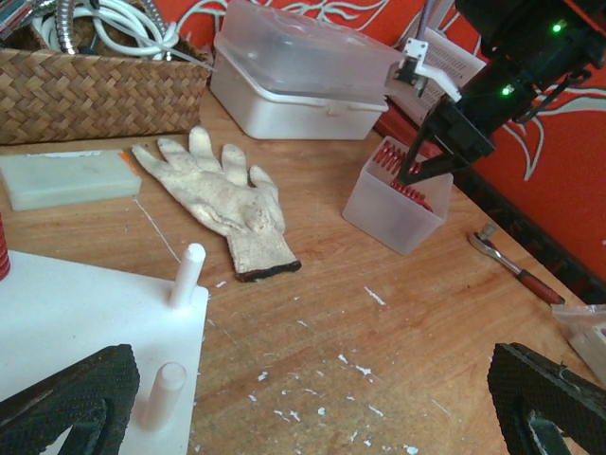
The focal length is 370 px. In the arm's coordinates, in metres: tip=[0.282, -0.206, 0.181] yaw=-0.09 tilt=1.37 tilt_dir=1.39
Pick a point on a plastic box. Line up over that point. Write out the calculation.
Plastic box: pixel (377, 209)
Spot straight below the gripper: below the image
Gap right in the image ≈ 0.129 m
Gap up in the image ≈ 0.298 m
Image right, in the arm's axes = (cos(yaw), sin(yaw)) = (cos(-0.09), sin(-0.09)) = (0.996, -0.090)
Image up, in the arm's axes = (-sin(yaw), cos(yaw)) = (0.090, 0.996)
Move = gap right * image right + gap up * image up = 0.129 * (0.996, -0.090) + 0.298 * (0.090, 0.996) = (0.155, 0.285) m
New position = tip + move = (0.282, -0.206) + (0.155, 0.285) = (0.437, 0.079) m
Length of the move = sqrt(0.155^2 + 0.285^2) = 0.324 m
Lined up before the move (within 0.02 m)? 0.324 >= 0.02, so no
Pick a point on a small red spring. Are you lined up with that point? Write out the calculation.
Small red spring: pixel (390, 156)
Spot straight below the gripper: below the image
Gap right in the image ≈ 0.142 m
Gap up in the image ≈ 0.378 m
Image right, in the arm's axes = (cos(yaw), sin(yaw)) = (cos(-0.09), sin(-0.09)) = (0.996, -0.090)
Image up, in the arm's axes = (-sin(yaw), cos(yaw)) = (0.090, 0.996)
Move = gap right * image right + gap up * image up = 0.142 * (0.996, -0.090) + 0.378 * (0.090, 0.996) = (0.175, 0.364) m
New position = tip + move = (0.282, -0.206) + (0.175, 0.364) = (0.457, 0.158) m
Length of the move = sqrt(0.175^2 + 0.364^2) = 0.404 m
Lined up (within 0.02 m)? 0.404 >= 0.02, so no
